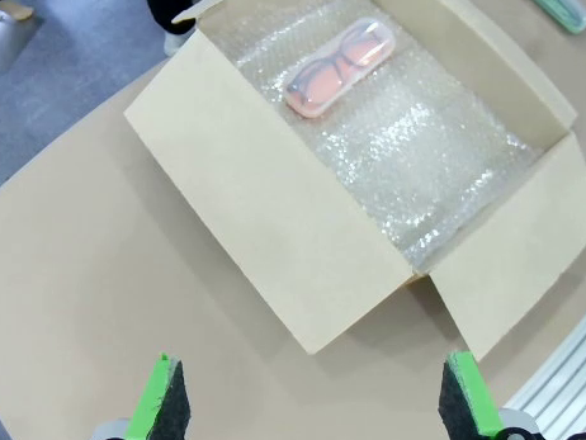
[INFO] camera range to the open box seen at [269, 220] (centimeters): 43.9
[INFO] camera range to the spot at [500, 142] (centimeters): 53.5
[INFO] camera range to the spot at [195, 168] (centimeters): 46.3
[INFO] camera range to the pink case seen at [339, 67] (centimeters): 53.1
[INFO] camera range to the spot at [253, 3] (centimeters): 51.0
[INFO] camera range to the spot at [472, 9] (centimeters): 52.2
